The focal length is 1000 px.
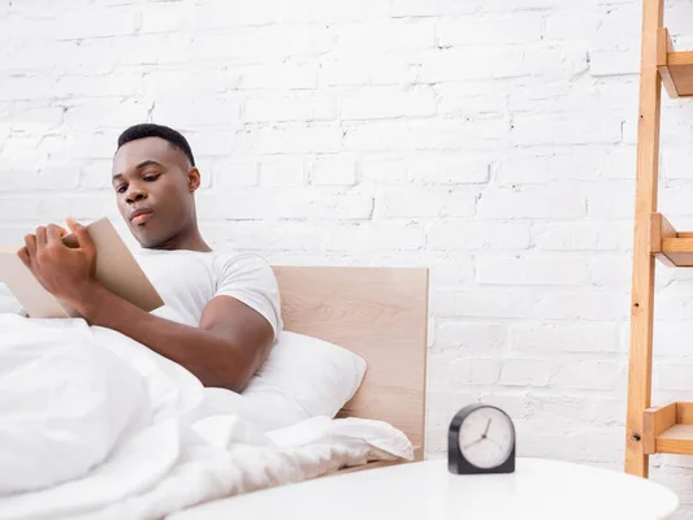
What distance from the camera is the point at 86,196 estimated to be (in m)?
2.45

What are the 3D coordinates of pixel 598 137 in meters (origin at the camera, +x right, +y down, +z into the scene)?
(0.52, -0.26, 2.09)

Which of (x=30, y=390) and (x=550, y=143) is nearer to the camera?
(x=30, y=390)

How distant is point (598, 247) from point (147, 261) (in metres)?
0.92

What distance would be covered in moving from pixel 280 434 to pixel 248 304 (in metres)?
0.38

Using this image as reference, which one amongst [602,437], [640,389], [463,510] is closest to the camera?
[463,510]

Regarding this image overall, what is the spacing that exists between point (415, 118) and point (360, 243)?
0.99ft

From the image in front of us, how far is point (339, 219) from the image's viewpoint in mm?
2252

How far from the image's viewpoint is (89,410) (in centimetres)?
111

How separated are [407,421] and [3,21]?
4.80 ft

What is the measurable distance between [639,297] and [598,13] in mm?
672

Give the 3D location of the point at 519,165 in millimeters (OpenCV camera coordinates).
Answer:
(368, -201, 2135)

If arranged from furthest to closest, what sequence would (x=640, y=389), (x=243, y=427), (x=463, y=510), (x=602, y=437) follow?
(x=602, y=437) > (x=640, y=389) > (x=243, y=427) > (x=463, y=510)

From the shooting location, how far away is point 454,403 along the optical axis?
215 centimetres

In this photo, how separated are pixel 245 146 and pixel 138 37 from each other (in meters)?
0.39

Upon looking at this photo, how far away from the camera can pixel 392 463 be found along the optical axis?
170cm

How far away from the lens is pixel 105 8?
2.44 metres

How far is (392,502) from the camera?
105cm

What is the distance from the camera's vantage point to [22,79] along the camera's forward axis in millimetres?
2500

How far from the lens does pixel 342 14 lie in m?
2.27

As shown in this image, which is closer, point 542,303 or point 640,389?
point 640,389

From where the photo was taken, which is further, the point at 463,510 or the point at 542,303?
the point at 542,303

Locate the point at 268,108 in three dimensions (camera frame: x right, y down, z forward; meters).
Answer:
(-0.18, -0.35, 2.31)
